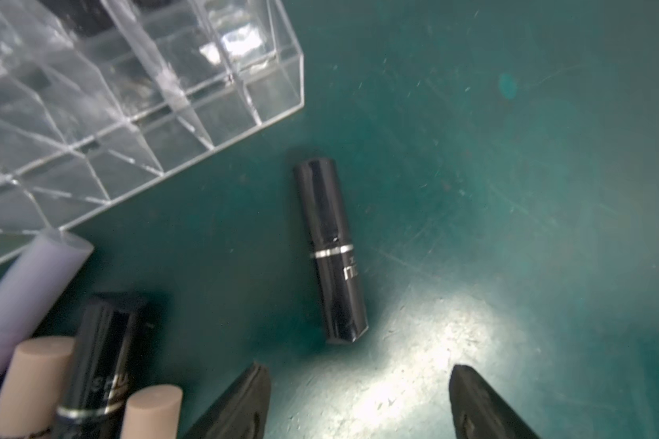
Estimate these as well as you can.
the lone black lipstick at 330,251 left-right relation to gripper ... Left.
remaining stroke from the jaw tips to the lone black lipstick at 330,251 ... 3.7 cm.
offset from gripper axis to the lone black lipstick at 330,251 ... 1.3 cm left and 2.8 cm up.
